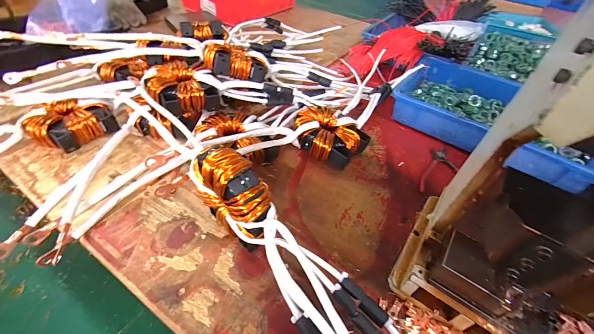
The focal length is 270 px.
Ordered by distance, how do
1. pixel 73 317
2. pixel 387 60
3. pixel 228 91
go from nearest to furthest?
pixel 228 91
pixel 387 60
pixel 73 317

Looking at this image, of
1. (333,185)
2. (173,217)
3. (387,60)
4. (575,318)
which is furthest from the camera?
(387,60)

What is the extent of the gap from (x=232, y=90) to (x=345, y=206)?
1.063 feet

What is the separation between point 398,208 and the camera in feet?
1.605

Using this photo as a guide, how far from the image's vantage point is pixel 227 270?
38.1 cm

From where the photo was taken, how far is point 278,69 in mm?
605

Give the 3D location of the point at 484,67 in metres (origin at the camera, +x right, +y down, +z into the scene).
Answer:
(0.554, -0.293, 0.805)

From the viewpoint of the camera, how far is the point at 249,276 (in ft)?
1.241

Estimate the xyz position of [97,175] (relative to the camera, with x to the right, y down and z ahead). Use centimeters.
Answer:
(-34.4, 1.5, 47.0)

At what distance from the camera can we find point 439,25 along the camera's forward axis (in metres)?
0.885

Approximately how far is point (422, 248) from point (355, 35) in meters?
0.874

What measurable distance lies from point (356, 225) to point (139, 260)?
32.8cm

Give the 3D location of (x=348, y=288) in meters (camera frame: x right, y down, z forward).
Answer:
(0.061, 0.144, 0.324)

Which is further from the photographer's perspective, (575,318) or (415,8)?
(415,8)

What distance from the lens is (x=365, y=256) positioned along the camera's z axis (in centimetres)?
41.8

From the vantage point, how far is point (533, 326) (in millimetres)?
297

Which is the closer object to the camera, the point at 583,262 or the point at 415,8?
the point at 583,262

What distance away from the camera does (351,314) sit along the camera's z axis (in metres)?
0.299

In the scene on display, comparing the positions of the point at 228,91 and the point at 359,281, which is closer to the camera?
the point at 359,281

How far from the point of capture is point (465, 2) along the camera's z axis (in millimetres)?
1001

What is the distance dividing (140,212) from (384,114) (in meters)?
0.565

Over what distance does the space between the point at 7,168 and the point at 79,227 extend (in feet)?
0.711
